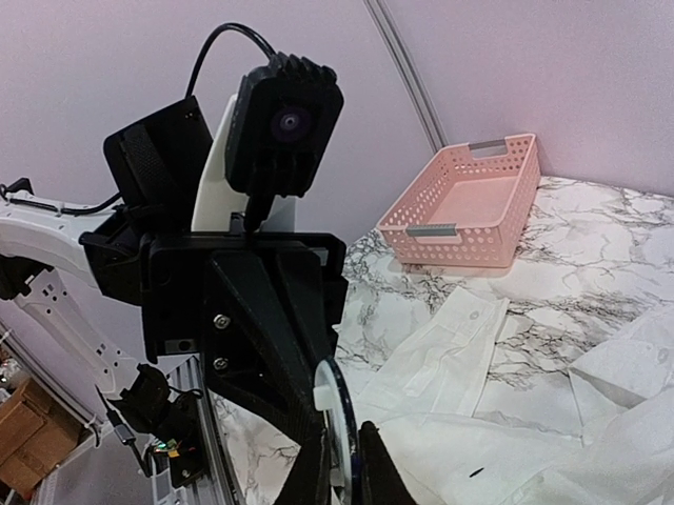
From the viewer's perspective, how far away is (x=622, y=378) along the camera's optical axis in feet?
0.75

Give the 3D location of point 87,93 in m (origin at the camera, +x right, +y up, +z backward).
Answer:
(-0.427, 0.269, -0.468)

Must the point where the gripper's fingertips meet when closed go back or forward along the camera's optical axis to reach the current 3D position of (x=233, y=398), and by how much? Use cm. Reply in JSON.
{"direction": "forward", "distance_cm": 4.3}

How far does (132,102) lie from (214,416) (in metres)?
0.54

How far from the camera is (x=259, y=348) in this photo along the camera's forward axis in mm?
116

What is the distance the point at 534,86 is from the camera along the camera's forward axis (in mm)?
502

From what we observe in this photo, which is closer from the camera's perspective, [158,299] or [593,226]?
[158,299]

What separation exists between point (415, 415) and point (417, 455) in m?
0.05

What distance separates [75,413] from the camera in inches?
23.28

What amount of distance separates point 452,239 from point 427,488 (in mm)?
333

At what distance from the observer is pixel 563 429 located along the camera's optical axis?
254 mm

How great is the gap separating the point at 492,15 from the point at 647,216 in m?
0.40

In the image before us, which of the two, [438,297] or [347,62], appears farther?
[347,62]

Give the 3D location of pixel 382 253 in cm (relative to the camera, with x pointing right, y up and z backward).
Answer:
(8.1, -0.4, -65.2)

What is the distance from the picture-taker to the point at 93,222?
24.8 centimetres

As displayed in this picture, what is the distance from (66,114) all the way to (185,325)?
0.57 m

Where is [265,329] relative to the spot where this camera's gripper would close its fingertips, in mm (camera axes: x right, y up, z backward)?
(-25, 27, -21)

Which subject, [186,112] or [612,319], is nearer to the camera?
[186,112]

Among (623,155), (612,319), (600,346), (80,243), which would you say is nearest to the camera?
(80,243)

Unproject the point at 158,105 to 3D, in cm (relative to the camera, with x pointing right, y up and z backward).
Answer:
(-31.3, 25.2, -53.6)

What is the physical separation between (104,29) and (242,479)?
727 millimetres

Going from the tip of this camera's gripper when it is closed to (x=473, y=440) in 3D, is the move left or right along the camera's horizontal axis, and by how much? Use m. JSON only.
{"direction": "right", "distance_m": 0.106}

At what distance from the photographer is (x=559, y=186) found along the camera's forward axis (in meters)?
0.54

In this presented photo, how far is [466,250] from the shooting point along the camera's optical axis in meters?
0.48

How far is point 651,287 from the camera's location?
0.30m

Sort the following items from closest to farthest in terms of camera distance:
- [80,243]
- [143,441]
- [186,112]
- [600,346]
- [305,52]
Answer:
[186,112]
[80,243]
[600,346]
[143,441]
[305,52]

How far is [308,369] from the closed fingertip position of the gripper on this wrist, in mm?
24
